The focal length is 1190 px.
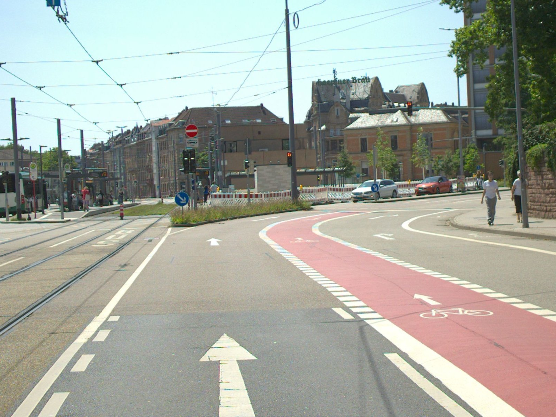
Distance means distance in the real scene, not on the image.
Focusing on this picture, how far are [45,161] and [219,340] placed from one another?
6677cm

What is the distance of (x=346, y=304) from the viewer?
1496cm

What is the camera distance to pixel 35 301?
54.4 ft

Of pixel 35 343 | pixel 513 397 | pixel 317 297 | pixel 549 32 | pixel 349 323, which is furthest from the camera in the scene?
pixel 549 32

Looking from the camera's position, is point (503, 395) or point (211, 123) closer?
point (503, 395)

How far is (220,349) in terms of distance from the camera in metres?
11.0

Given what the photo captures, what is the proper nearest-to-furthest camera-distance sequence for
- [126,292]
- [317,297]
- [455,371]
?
[455,371], [317,297], [126,292]

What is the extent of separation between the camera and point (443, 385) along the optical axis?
8.76 metres

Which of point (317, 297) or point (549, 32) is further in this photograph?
point (549, 32)

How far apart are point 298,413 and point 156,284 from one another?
449 inches

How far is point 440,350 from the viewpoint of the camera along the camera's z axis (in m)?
10.5

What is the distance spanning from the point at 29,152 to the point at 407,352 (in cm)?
6219

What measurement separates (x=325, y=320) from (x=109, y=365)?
3.65 m

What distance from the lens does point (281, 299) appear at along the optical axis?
1580 cm

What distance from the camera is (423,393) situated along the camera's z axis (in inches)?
334

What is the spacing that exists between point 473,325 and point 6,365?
4816 mm

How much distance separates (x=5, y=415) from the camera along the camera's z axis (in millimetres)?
8042

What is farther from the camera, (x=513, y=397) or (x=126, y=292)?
(x=126, y=292)

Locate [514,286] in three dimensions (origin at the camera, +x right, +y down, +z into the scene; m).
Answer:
(3.31, 1.09, 16.61)

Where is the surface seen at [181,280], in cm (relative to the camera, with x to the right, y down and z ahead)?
(-160, 118, 1972)

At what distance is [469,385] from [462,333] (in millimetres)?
2898

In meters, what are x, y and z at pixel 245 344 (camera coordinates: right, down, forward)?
(-0.31, 1.29, 11.30)

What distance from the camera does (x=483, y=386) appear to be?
8746mm
